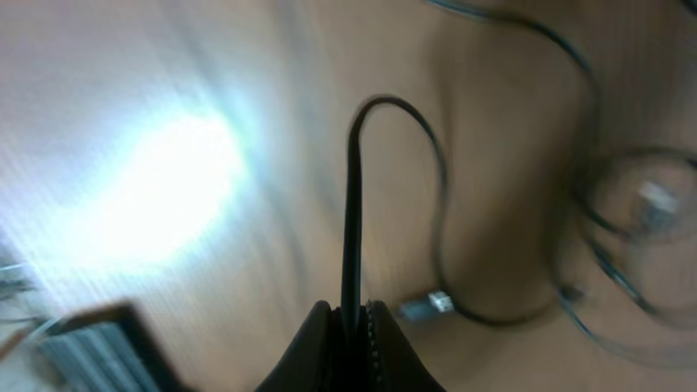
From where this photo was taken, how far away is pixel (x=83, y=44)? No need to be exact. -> approx. 22 cm
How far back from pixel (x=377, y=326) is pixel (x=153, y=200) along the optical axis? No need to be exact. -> approx. 19 cm
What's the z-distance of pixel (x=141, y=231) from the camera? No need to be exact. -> approx. 27 cm
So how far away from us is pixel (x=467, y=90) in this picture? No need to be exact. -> approx. 25 cm
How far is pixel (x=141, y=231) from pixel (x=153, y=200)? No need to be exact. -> approx. 3 cm
